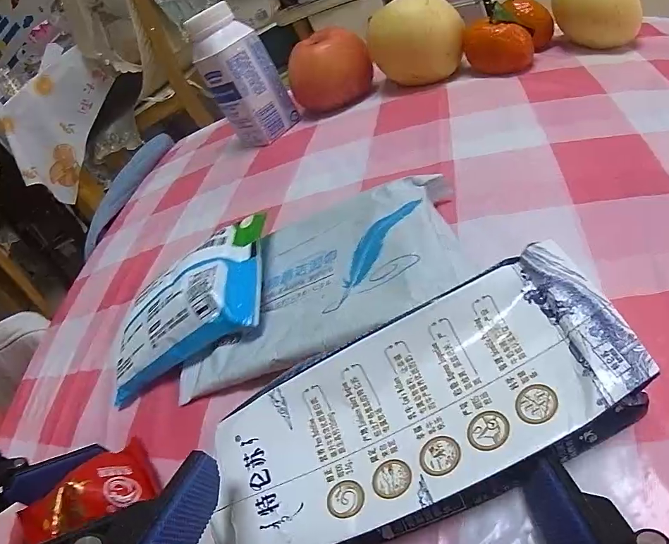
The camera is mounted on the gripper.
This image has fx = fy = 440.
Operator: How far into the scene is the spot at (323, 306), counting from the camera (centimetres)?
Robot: 17.3
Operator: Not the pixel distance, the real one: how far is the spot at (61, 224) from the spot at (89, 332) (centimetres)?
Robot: 139.2
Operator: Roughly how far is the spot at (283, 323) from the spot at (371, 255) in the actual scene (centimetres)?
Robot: 4.6
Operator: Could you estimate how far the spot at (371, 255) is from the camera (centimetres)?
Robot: 17.5
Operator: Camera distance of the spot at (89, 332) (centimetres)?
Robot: 29.4
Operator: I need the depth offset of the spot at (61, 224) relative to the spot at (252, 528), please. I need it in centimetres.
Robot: 127.5
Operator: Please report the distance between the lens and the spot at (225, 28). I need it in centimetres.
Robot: 31.0
